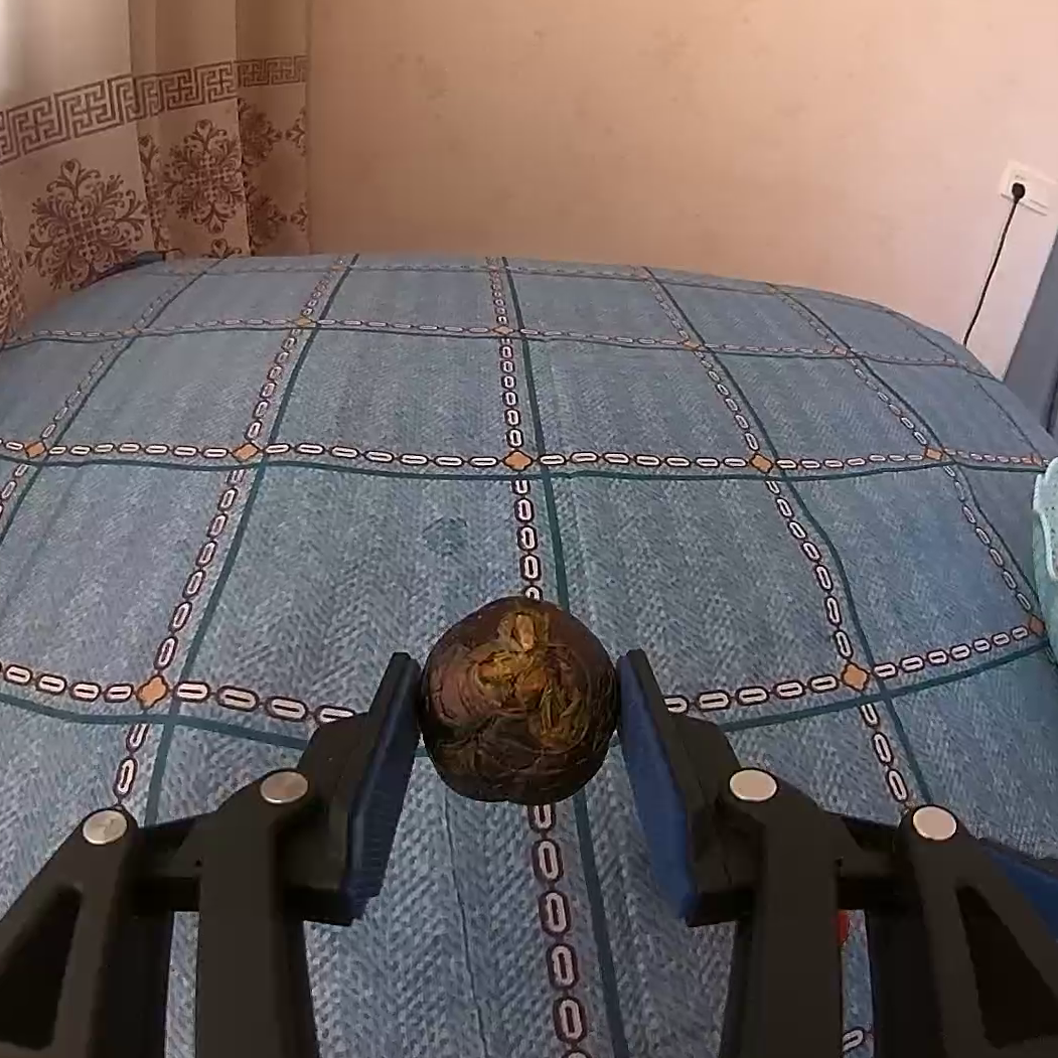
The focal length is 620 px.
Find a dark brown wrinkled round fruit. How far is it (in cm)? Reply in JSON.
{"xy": [521, 711], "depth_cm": 10.4}
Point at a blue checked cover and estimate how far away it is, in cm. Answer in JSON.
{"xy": [169, 543], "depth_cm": 22.1}
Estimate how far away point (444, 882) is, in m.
0.147
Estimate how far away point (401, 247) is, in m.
1.071
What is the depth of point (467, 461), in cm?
27.9
